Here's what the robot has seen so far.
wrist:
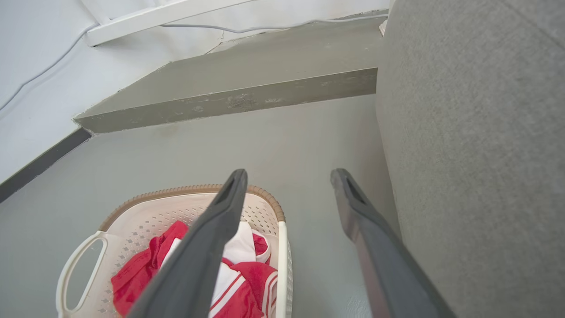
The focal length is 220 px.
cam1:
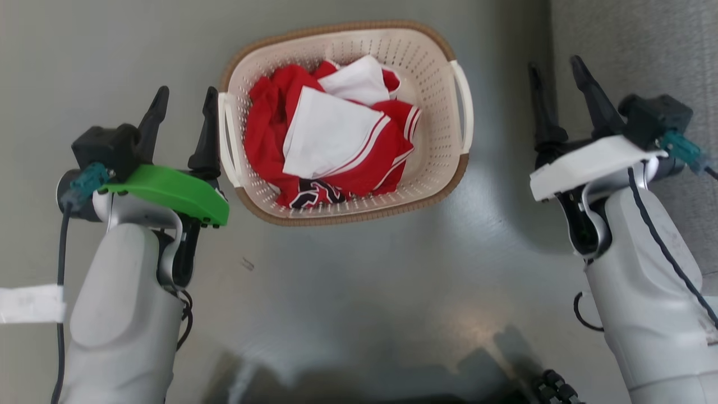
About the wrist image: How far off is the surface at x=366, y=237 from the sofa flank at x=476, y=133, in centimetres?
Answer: 10.5
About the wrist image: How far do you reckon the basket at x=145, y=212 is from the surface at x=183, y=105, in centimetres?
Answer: 37.0
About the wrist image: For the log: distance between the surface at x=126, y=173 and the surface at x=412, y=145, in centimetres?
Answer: 67.4
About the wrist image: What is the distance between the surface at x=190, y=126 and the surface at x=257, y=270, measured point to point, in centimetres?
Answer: 47.8
